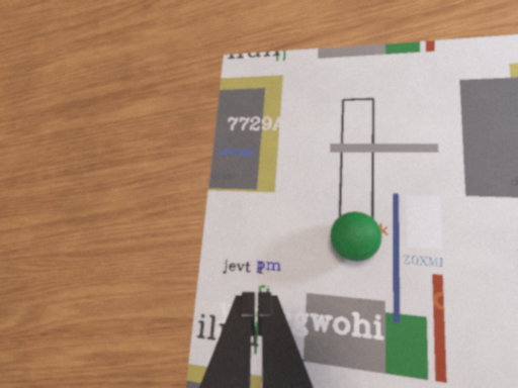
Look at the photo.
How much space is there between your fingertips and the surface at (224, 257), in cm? 15.1 cm
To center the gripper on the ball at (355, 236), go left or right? Right
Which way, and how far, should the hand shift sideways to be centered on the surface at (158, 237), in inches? Left by 3.8 in
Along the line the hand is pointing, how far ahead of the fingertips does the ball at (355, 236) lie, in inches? 3.4 in
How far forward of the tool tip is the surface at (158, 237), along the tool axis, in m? 0.152 m
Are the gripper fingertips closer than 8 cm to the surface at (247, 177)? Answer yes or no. No
